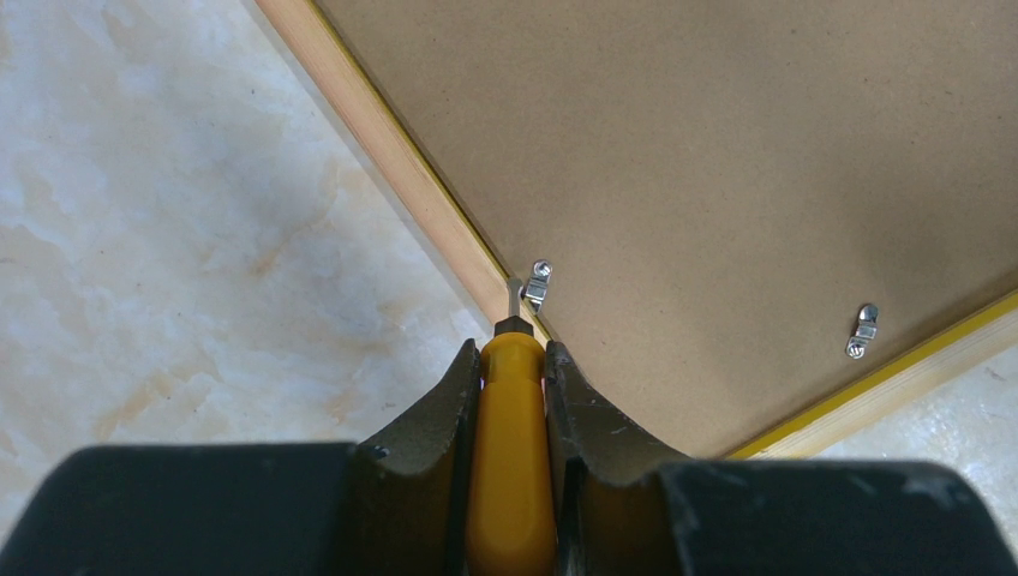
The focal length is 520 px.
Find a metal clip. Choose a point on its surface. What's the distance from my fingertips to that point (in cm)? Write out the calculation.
Where the fingertips would meet: pixel (517, 355), depth ≈ 14.9 cm
Metal clip: pixel (867, 315), depth ≈ 21.3 cm
Ahead = object depth - fingertip depth = 21.3 - 14.9 = 6.4 cm
Right of the fingertips ≈ 14.5 cm
Down from the fingertips ≈ -0.8 cm
Distance = sqrt(ahead^2 + right^2 + down^2) = sqrt(6.4^2 + 14.5^2 + (-0.8)^2) = 15.9 cm
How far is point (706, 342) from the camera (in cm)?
21.9
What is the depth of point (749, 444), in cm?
22.9
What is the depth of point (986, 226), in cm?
20.4
